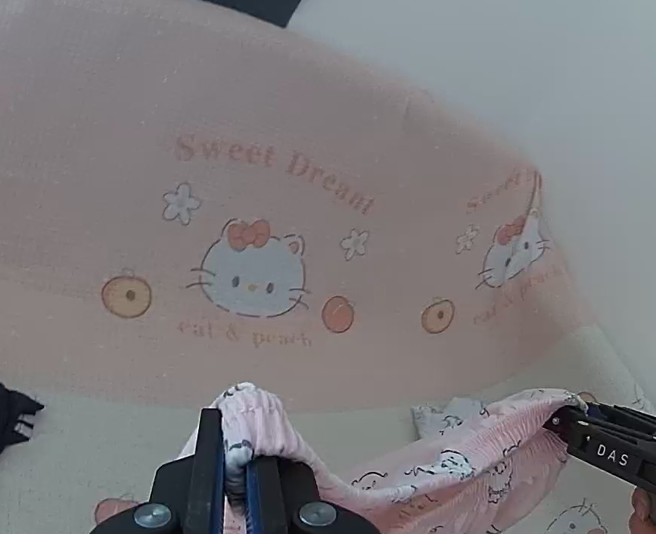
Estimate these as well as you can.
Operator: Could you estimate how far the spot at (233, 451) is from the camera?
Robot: 10.0 cm
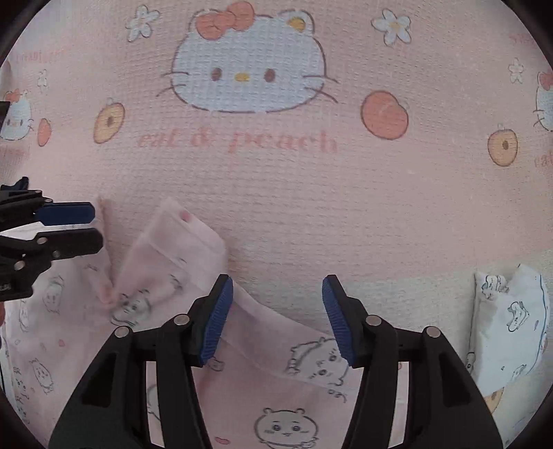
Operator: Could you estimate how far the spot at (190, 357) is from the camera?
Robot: 6.2 cm
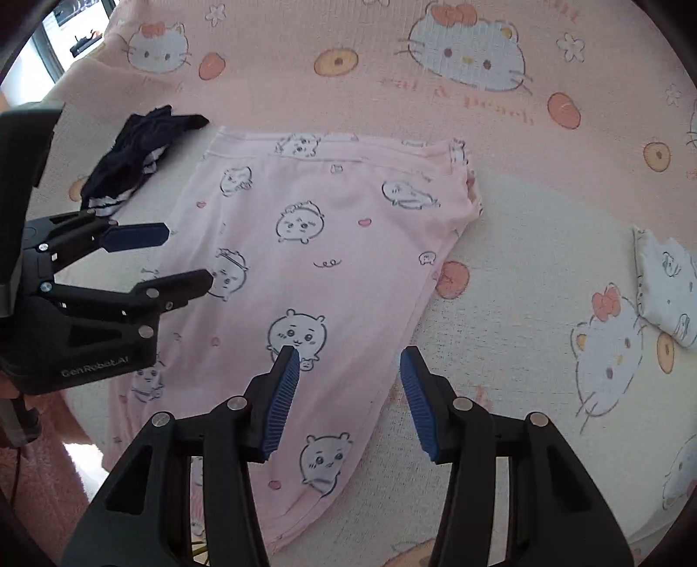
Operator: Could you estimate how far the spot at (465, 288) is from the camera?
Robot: 18.8 cm
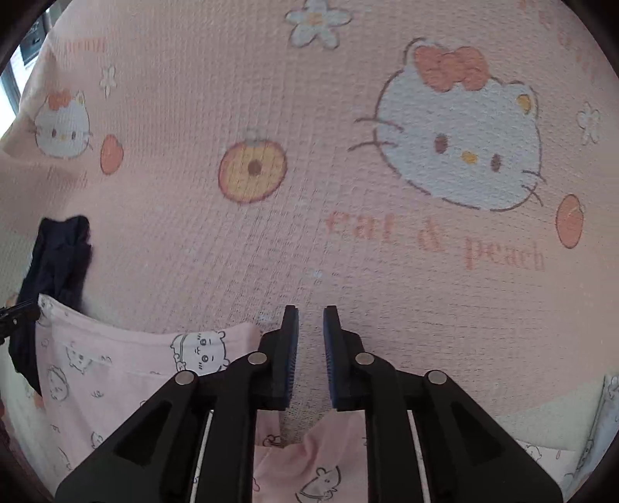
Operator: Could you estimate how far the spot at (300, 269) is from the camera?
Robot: 24.0 cm
